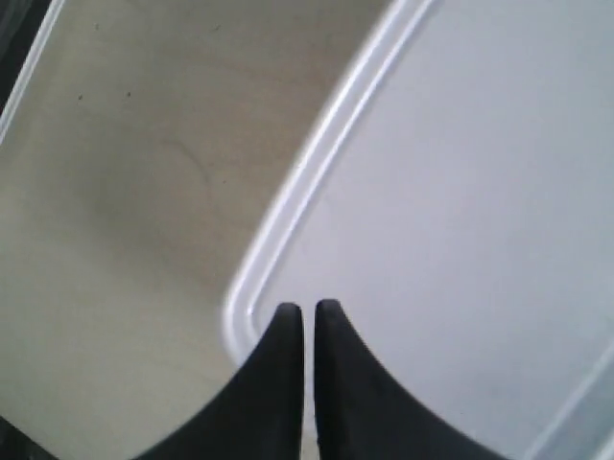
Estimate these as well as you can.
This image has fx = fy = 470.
1. Give me the range from the camera to the point at (122, 359).
1. 26.6 cm 2. 15.0 cm
1. 26.6 cm
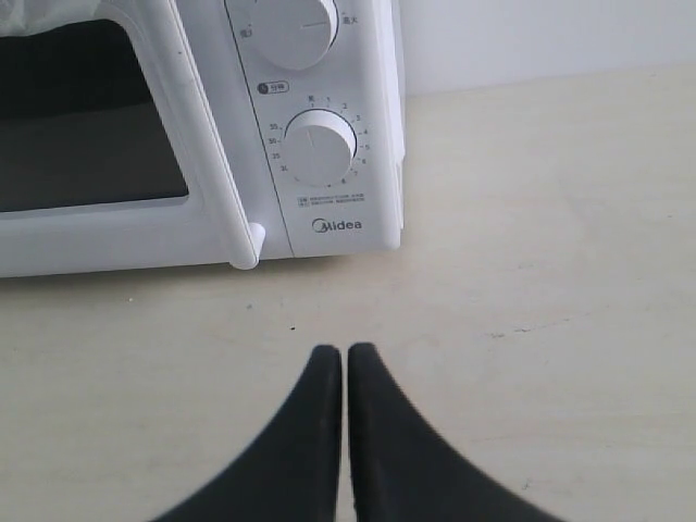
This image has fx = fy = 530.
2. Give me the range from the camera to the point at (357, 121).
1. 9.4 cm 2. 32.8 cm 3. 5.0 cm 4. 17.5 cm
2. 32.8 cm
